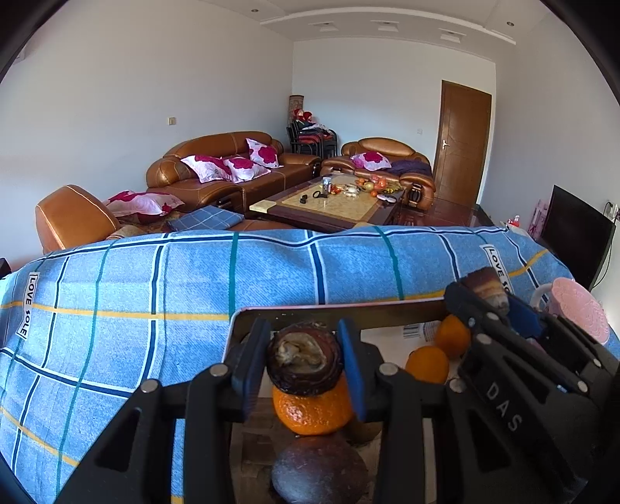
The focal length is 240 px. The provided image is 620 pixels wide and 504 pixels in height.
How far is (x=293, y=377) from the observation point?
0.093 m

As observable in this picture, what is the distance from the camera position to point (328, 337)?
0.341 ft

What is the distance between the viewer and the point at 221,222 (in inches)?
48.05

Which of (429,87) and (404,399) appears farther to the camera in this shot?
(429,87)

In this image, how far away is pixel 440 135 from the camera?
9.884 feet

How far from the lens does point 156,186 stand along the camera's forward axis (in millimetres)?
1851

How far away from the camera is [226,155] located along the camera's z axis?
7.790ft

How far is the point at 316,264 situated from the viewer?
0.216 meters

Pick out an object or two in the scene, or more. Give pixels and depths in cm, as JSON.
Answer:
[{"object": "wooden door", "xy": [463, 135], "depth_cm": 282.0}, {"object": "cluttered coffee table", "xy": [341, 201], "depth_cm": 149.7}]

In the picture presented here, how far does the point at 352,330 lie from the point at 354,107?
4.283m

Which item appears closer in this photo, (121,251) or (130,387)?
(130,387)

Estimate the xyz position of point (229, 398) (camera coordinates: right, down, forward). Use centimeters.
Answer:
(-2.4, 4.4, 6.7)

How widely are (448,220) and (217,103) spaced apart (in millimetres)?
3357

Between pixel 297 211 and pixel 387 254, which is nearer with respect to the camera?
pixel 387 254

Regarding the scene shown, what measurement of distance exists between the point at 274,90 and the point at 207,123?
1.567 meters

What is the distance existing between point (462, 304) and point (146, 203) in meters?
1.392

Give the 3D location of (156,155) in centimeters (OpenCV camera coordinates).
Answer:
(-151.1, -112.7, 191.1)

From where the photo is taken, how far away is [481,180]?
9.918 feet
